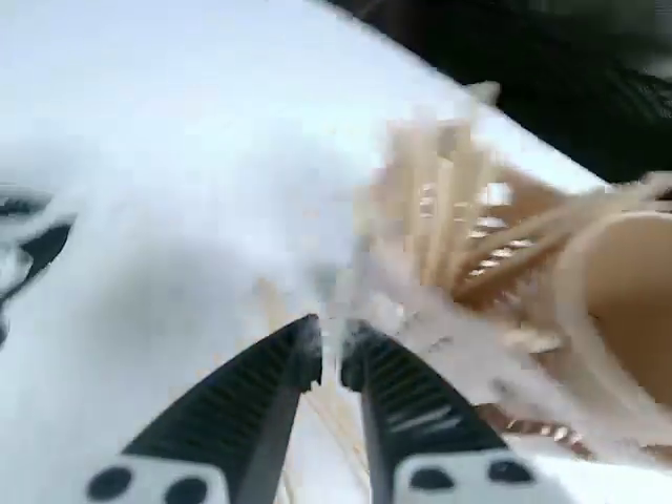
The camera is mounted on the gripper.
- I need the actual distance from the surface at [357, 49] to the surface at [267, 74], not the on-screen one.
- 9.9 cm
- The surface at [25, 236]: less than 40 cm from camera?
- yes
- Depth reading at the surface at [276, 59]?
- 43.8 cm
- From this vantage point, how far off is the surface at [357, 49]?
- 46.6 cm
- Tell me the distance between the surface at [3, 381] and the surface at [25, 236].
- 9.0 cm
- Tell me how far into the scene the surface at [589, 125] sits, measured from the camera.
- 68.6 cm
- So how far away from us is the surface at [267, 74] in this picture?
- 42.6 cm
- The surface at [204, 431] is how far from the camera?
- 8.8 cm
